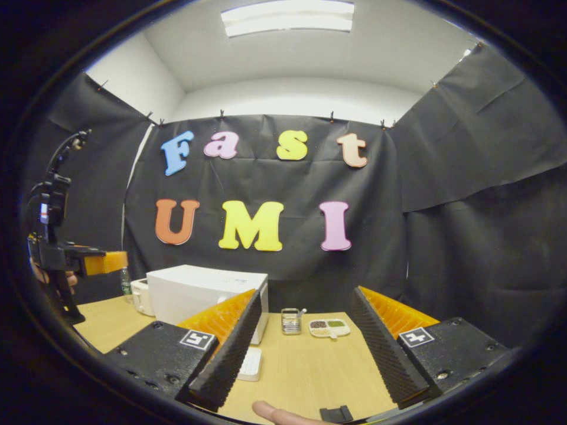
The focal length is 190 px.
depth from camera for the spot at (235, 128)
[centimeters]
120.2 cm

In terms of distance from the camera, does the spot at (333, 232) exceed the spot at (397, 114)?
no

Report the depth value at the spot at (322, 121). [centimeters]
120.0 cm

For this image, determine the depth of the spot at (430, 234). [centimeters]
73.8 cm

